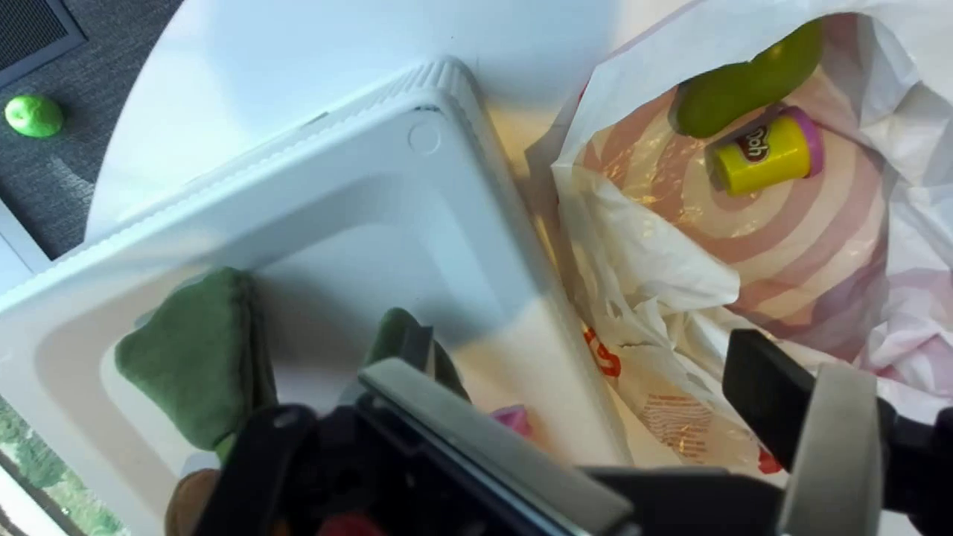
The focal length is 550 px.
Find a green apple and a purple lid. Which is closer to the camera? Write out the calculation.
Green apple: pixel (34, 114), depth ≈ 105.3 cm
Purple lid: pixel (808, 129), depth ≈ 35.4 cm
Compare the depths: 35.4 < 105.3
Closer: purple lid
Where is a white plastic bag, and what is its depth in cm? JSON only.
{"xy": [653, 291], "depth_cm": 33.3}
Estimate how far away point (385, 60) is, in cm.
37.5
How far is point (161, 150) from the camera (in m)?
0.396
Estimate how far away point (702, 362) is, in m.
0.342
